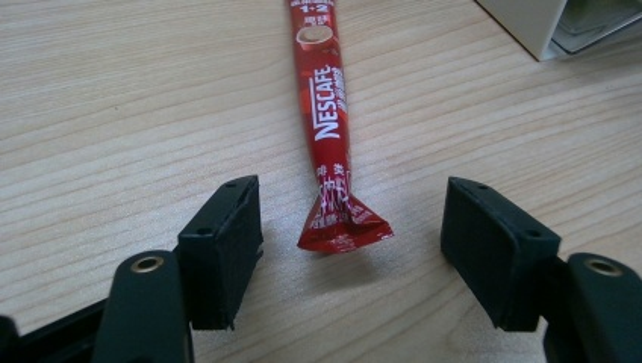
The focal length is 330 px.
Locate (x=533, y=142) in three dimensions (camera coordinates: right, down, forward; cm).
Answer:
(8.4, -1.5, 12.9)

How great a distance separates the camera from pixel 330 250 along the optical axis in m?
0.093

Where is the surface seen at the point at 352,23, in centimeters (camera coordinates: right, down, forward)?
(1.6, -8.0, 16.5)

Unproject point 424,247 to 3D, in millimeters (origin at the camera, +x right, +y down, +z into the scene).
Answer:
(34, 22, 108)

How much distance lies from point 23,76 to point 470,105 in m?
0.195

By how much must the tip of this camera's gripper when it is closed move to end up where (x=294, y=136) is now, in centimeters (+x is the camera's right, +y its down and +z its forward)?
(-2.0, -2.5, 1.6)

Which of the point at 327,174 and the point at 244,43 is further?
the point at 244,43

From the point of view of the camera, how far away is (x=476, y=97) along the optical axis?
141 millimetres

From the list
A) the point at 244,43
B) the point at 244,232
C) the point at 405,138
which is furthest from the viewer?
the point at 244,43

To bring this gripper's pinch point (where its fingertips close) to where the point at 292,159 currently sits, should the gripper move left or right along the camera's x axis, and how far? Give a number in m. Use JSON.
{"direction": "left", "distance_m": 0.020}

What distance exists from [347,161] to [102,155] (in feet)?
0.308

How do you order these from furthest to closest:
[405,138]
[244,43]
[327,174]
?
[244,43]
[405,138]
[327,174]

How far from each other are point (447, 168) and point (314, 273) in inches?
2.48

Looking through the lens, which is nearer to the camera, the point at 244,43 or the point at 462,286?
the point at 462,286

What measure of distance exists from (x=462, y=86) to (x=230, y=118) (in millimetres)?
101

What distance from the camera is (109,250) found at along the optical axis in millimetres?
106

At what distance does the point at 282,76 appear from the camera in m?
0.146

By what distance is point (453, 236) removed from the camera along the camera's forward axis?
0.284 feet

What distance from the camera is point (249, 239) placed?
0.273 feet

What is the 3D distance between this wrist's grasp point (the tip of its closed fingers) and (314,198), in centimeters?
1.2

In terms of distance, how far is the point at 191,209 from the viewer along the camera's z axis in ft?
0.373

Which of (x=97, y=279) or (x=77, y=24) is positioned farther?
(x=77, y=24)

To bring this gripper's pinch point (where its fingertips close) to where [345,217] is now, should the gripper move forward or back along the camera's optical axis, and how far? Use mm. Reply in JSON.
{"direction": "back", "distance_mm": 19}

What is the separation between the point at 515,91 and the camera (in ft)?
0.469

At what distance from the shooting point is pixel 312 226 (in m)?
0.094

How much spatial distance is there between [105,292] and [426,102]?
136 mm
